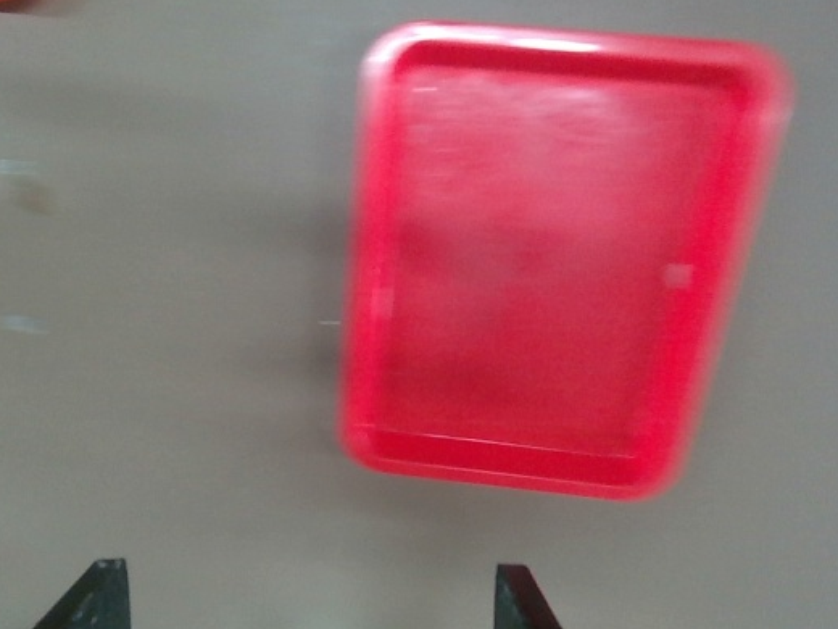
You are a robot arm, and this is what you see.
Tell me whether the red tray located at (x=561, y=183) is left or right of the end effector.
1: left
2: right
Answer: 2: right
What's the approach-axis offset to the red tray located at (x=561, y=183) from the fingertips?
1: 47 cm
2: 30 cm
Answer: 2: 30 cm
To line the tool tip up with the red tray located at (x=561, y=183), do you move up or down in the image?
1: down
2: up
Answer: 2: up
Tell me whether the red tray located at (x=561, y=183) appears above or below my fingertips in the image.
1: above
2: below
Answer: 1: above
